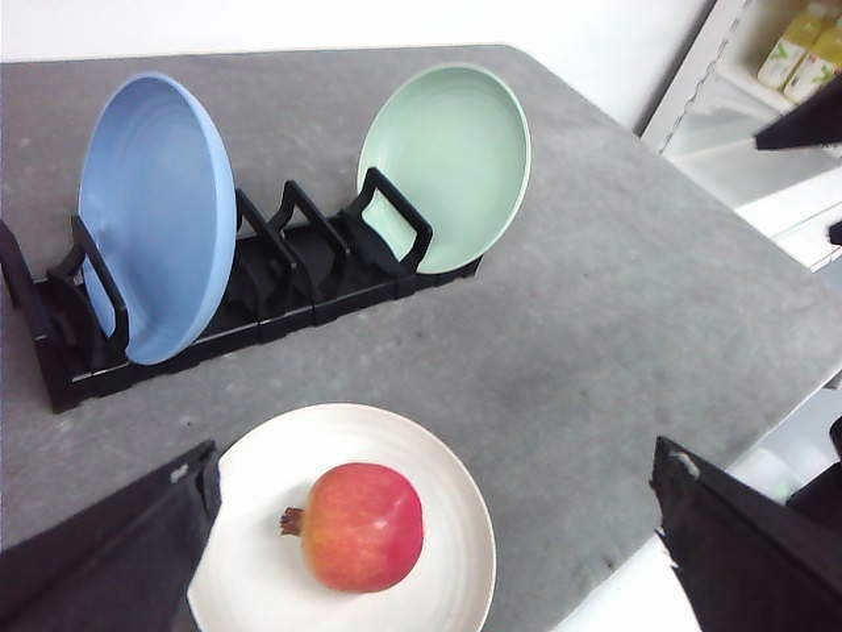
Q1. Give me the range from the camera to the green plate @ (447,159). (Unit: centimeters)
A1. 60.8 centimeters, roughly.

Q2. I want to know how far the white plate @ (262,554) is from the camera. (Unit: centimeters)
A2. It's 39.2 centimeters away.

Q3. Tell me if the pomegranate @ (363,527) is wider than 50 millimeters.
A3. Yes

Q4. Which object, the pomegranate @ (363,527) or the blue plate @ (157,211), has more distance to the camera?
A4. That would be the blue plate.

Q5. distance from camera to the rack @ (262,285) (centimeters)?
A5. Somewhere near 52.8 centimeters.

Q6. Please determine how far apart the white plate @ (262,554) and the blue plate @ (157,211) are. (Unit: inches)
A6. Around 10.5 inches.

